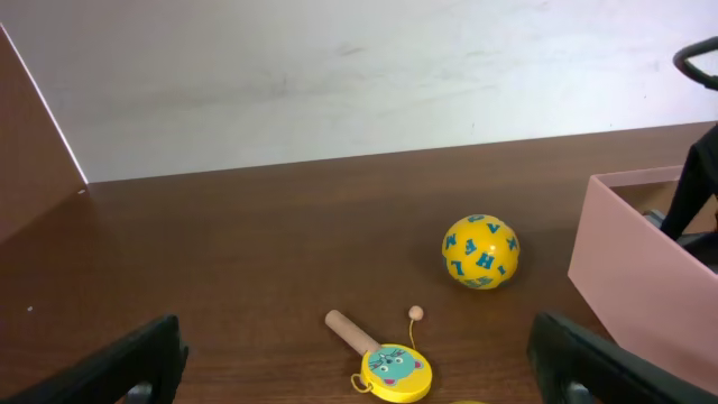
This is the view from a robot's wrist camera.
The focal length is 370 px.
Pulling a blind down over this picture from the top, which disappears first: the yellow ball @ (479, 248) or the yellow rattle drum @ (395, 375)?
Answer:
the yellow ball
Which side edge of the image, left or right, would the yellow ball @ (479, 248) reach first if pushed sideways along the shortest route out?
Answer:
right
